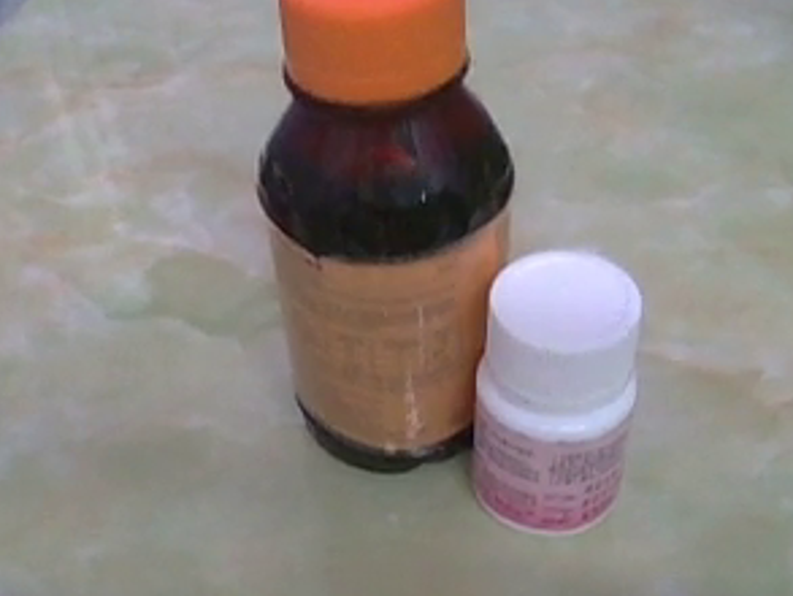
**Question:** In the camera's view, should the gripper head right or left to get from the bottle at [388, 161] to the white cap at [561, 307]?
**Answer:** right

**Question:** If the white cap at [561, 307] is towed to the right on screen, is it being pulled toward the bottle at [388, 161]?
**Answer:** no

